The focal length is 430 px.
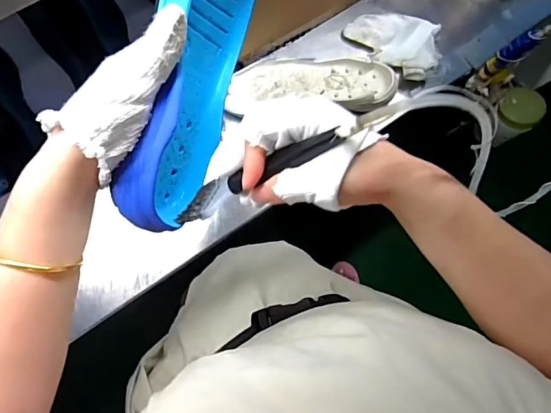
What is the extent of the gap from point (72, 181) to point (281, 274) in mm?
229

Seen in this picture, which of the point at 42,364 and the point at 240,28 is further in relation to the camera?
the point at 240,28

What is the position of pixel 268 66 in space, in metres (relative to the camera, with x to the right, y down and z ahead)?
(-0.013, -0.236, 0.694)

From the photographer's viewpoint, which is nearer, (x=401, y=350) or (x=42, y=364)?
(x=401, y=350)

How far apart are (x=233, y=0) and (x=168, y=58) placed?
96 mm

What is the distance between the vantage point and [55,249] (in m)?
0.297

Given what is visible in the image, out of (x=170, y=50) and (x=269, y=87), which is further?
(x=269, y=87)

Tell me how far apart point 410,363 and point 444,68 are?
63.1 centimetres

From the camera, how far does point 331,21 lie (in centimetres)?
74.7

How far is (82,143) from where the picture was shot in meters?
0.273

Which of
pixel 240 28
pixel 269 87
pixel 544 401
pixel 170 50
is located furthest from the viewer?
pixel 269 87

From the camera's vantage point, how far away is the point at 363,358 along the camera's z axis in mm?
261

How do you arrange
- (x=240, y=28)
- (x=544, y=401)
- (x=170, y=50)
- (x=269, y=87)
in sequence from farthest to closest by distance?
1. (x=269, y=87)
2. (x=240, y=28)
3. (x=170, y=50)
4. (x=544, y=401)

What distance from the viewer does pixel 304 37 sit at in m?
0.737

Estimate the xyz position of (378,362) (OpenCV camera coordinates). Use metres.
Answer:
(0.057, 0.084, 0.258)

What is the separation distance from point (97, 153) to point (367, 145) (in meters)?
0.175

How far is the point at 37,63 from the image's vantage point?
2.283ft

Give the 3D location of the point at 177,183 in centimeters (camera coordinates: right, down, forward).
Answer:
(-8.2, -2.2, 36.0)

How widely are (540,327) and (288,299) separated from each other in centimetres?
19.5

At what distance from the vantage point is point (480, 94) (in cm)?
80.4

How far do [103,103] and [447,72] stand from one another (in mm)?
651

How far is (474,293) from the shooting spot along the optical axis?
1.065ft

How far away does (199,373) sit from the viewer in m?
0.282
